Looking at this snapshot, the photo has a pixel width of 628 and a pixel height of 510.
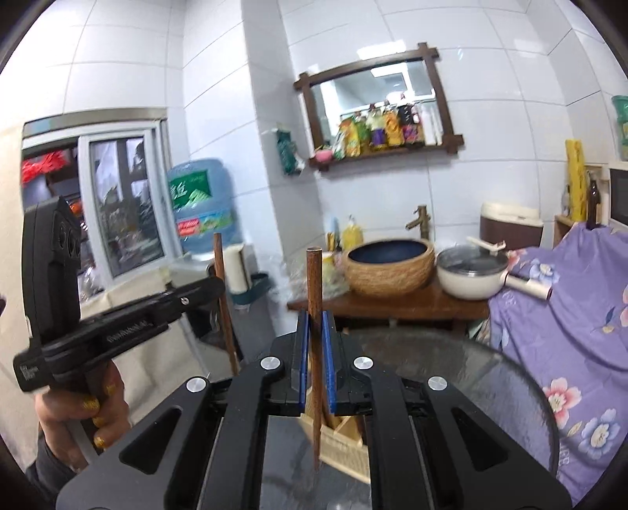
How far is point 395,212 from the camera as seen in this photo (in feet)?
3.72

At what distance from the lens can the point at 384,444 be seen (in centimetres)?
4.7

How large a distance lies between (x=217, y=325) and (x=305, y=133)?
1058mm

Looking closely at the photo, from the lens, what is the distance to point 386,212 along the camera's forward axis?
1155 mm

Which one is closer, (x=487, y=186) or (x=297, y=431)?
(x=297, y=431)

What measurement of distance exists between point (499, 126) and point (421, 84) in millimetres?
425

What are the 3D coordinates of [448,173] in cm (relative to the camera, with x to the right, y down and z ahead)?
(62.4, -37.0, 95.4)

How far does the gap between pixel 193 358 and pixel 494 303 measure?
1.37 metres

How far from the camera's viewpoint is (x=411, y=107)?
2.764 ft

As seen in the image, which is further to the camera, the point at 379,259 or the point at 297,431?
the point at 379,259

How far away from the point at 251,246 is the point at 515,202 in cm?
127.9

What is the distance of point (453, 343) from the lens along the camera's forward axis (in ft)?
1.77

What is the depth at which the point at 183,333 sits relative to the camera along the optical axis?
1038 mm

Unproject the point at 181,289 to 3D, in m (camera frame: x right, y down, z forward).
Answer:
(-0.094, 0.026, 0.151)

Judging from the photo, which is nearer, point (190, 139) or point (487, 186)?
point (487, 186)

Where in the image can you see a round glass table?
(471, 392)

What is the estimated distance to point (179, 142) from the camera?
1.05 m

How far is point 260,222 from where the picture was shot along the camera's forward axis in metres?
1.01
